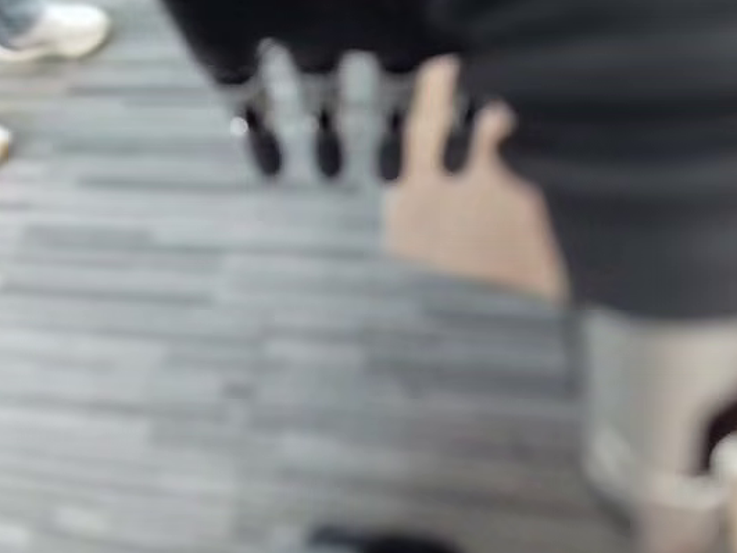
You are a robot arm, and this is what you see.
| the point at [525, 182] distance to camera (mm) | 108 |
| the point at [698, 117] distance to camera (mm) | 80 |
| the point at [421, 21] distance to camera (mm) | 82 |
| the point at [254, 104] distance to camera (mm) | 125 |
| the point at [725, 338] distance to camera (mm) | 109 |
| the point at [400, 159] distance to camera (mm) | 142 |
